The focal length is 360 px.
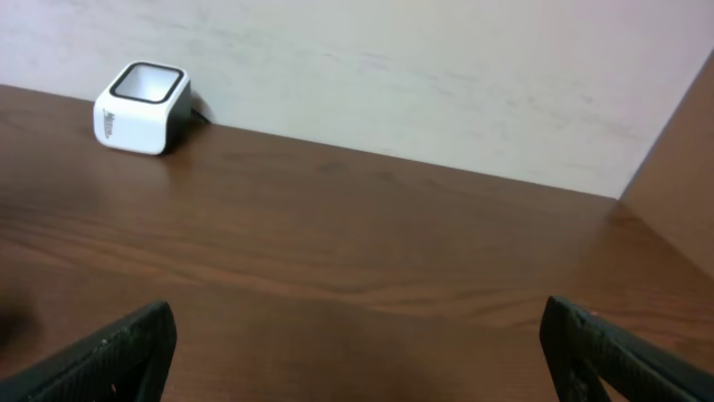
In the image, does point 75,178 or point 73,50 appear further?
point 73,50

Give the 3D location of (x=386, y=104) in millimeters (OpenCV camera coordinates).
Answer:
(51, -149, 569)

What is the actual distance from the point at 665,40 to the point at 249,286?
657 millimetres

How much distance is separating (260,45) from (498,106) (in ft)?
1.23

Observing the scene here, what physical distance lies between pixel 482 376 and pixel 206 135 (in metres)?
0.48

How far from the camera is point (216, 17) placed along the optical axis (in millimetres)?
515

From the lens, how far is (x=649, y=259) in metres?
0.47

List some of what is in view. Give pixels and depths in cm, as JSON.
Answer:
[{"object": "pale wall", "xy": [447, 77], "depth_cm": 54.8}]

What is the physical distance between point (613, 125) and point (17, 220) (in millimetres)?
776

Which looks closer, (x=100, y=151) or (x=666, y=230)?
(x=100, y=151)

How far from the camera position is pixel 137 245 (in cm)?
32.5

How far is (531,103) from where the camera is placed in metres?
0.56

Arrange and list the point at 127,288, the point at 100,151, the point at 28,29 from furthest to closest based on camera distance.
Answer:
the point at 28,29 > the point at 100,151 > the point at 127,288

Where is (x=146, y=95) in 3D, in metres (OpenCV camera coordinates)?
(-0.268, -0.134, 0.464)

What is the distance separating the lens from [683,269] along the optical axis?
0.47 meters

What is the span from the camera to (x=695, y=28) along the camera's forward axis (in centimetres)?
51.3

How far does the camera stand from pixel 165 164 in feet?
1.49

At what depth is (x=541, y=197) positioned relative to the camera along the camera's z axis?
22.71 inches
